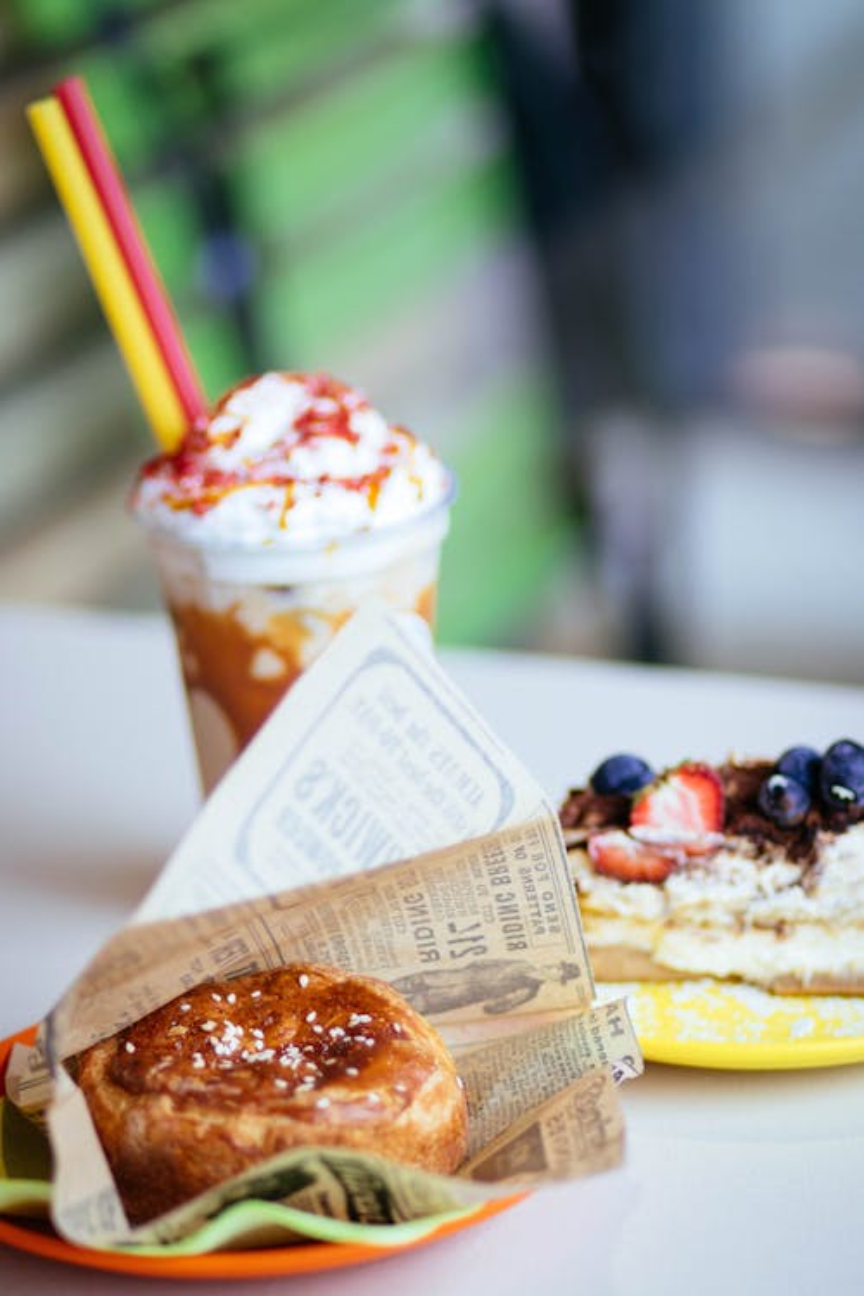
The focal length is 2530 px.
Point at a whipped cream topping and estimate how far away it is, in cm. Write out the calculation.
Location: (291, 469)
Endpoints: (135, 486), (436, 458)
Apparent size = sqrt((436 - 135)^2 + (486 - 458)^2) = 302 px
Real size ≈ 9.1 cm
Distance from the camera = focal length * real size / apparent size = 2530 * 9.1 / 302 = 76.2 cm
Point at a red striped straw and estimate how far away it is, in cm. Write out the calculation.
Location: (130, 242)
Endpoints: (68, 80), (199, 415)
Apparent size = sqrt((199 - 68)^2 + (415 - 80)^2) = 360 px
Real size ≈ 11.2 cm
Distance from the camera = focal length * real size / apparent size = 2530 * 11.2 / 360 = 78.7 cm
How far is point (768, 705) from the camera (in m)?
0.93
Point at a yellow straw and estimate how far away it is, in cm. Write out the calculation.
Location: (108, 272)
Endpoints: (42, 99), (177, 444)
Apparent size = sqrt((177 - 42)^2 + (444 - 99)^2) = 370 px
Real size ≈ 11.5 cm
Distance from the camera = focal length * real size / apparent size = 2530 * 11.5 / 370 = 78.6 cm
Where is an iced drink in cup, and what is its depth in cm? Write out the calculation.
Location: (284, 540)
Endpoints: (204, 788), (360, 394)
Apparent size = sqrt((360 - 204)^2 + (788 - 394)^2) = 424 px
Real size ≈ 12.8 cm
Distance from the camera = focal length * real size / apparent size = 2530 * 12.8 / 424 = 76.4 cm
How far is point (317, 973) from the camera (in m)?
0.66
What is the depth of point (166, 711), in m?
0.96
